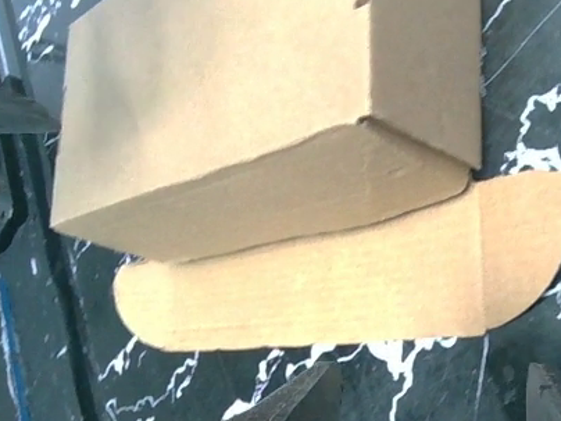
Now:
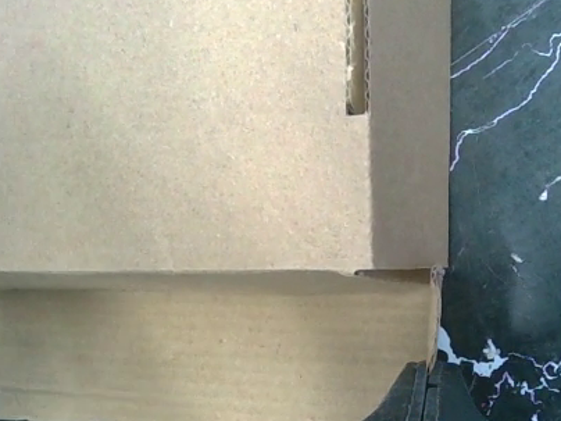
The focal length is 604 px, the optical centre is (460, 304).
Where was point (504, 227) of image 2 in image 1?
hidden
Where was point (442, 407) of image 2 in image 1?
on the gripper
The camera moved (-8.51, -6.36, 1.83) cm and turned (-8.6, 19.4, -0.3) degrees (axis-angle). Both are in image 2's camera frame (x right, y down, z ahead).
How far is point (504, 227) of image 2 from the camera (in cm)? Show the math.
Same point in image 1: hidden, so can't triangulate
Estimated depth ≈ 16.1 cm
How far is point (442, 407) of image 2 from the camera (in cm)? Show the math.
Same point in image 1: it moves with the camera, so can't triangulate
Estimated depth ≈ 10.8 cm
